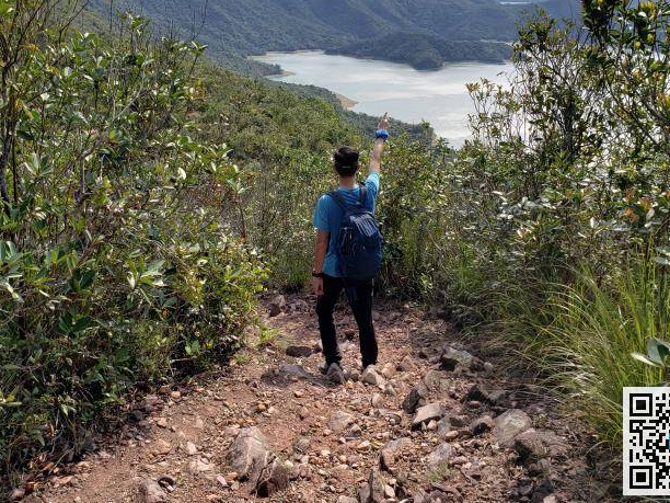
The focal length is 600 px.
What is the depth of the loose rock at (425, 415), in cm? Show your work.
Endpoints: (410, 422), (443, 407)
Actual span ≈ 21.2 cm
Apparent span = √((443 − 410)² + (422 − 407)²) = 36 px
Depth = focal length × actual span / apparent span = 600 × 21.2 / 36 = 353.3 cm
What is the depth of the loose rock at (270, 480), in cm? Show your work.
Endpoints: (271, 461), (271, 495)
Actual span ≈ 16.9 cm
Apparent span = 495 − 461 = 34 px
Depth = focal length × actual span / apparent span = 600 × 16.9 / 34 = 298.2 cm
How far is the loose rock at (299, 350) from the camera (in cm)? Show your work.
Endpoints: (285, 350), (314, 351)
Actual span ≈ 24.1 cm
Apparent span = √((314 − 285)² + (351 − 350)²) = 29 px
Depth = focal length × actual span / apparent span = 600 × 24.1 / 29 = 498.6 cm
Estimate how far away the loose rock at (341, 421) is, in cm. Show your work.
Endpoints: (328, 422), (354, 422)
Actual span ≈ 16.1 cm
Apparent span = 354 − 328 = 26 px
Depth = focal length × actual span / apparent span = 600 × 16.1 / 26 = 371.5 cm
